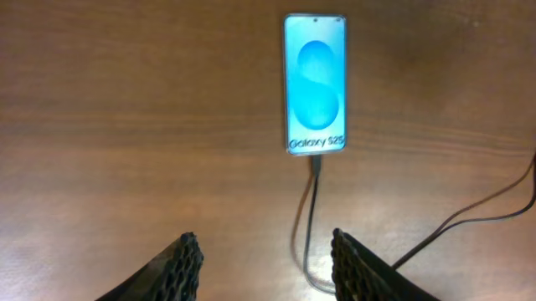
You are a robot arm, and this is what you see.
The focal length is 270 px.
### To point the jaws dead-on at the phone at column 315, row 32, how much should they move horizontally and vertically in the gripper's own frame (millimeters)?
Right: 49 millimeters, up: 59 millimeters

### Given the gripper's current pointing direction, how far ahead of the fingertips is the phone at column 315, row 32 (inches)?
Approximately 9.3 inches

